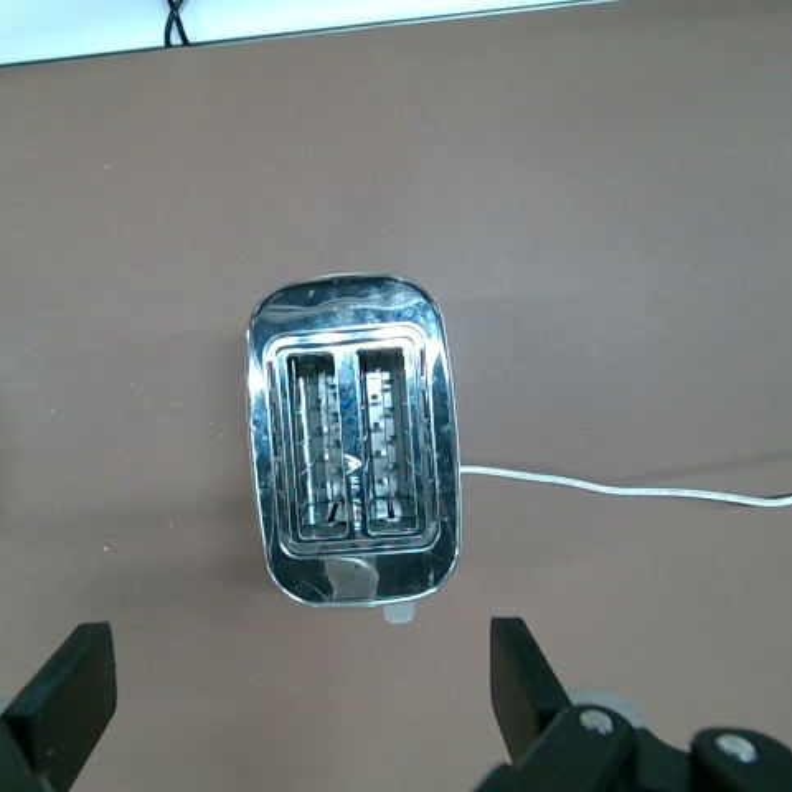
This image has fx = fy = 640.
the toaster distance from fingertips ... 31.3 cm
